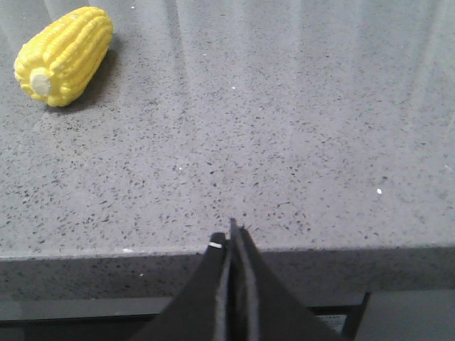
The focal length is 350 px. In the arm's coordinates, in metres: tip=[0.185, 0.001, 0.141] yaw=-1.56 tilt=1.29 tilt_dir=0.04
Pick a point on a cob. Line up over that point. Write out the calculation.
Cob: at (59, 60)
Going straight down, the gripper lands at: (242, 316)
Gap right in the picture ≈ -0.122 m
Gap up in the picture ≈ 0.171 m
Picture right, in the arm's axes = (cos(yaw), sin(yaw)) = (cos(-1.56), sin(-1.56)) = (0.011, -1.000)
Picture up, in the arm's axes = (-sin(yaw), cos(yaw)) = (1.000, 0.011)
Move = gap right × picture right + gap up × picture up = -0.122 × (0.011, -1.000) + 0.171 × (1.000, 0.011) = (0.170, 0.124) m
Target = tip + move = (0.185, 0.001) + (0.170, 0.124) = (0.355, 0.125) m
Length of the move = √(0.170² + 0.124²) = 0.210 m
Lined up to begin with (within 0.02 m)? 0.210 ≥ 0.02, so no
